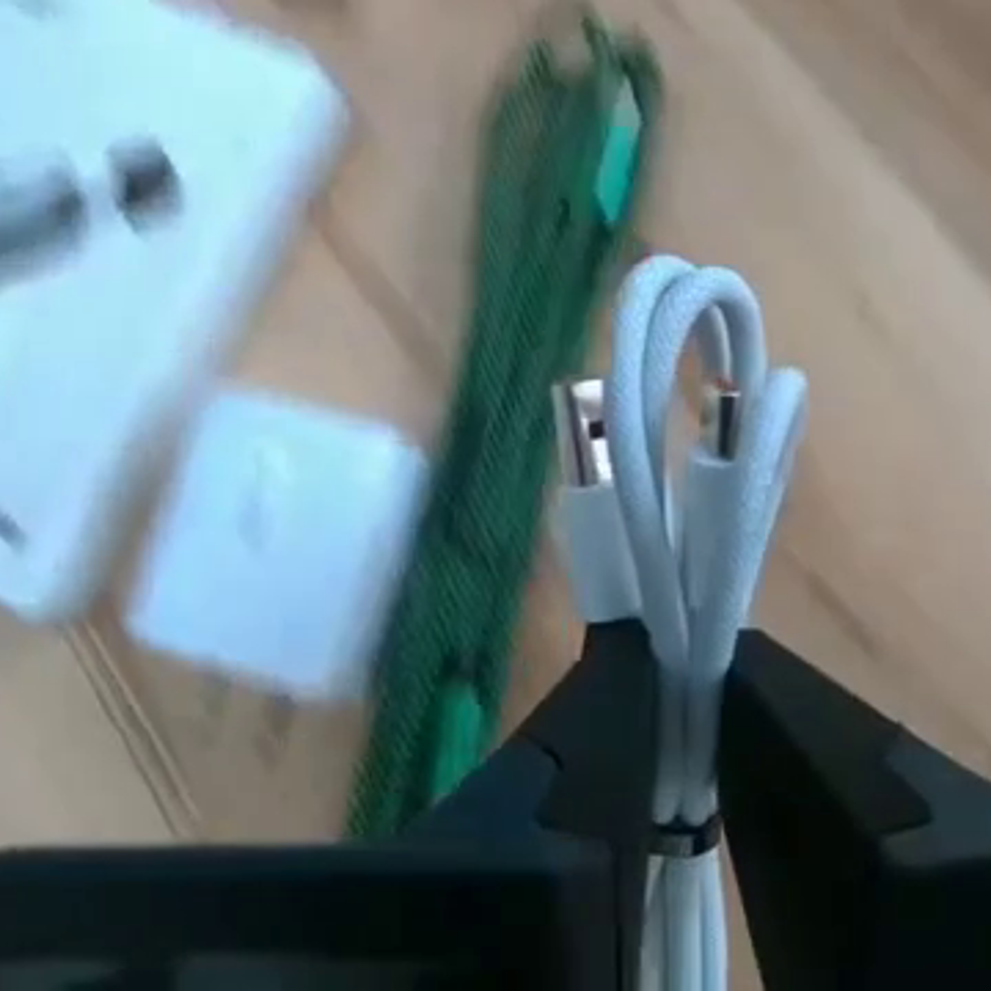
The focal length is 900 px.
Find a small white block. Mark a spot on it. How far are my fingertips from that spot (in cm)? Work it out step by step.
Where the fingertips would meet: pixel (694, 652), depth: about 10.9 cm
Small white block: pixel (271, 538), depth: about 14.7 cm
Forward = object depth - fingertip depth = 14.7 - 10.9 = 3.8 cm
Right of the fingertips: about -6.6 cm
Down from the fingertips: about -1.2 cm
Distance = sqrt(forward^2 + right^2 + down^2) = sqrt(3.8^2 + (-6.6)^2 + (-1.2)^2) = 7.7 cm
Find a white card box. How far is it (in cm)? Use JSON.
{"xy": [12, 276], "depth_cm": 17.1}
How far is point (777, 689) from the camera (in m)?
0.084
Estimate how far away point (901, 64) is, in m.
0.170
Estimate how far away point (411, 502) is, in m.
0.158
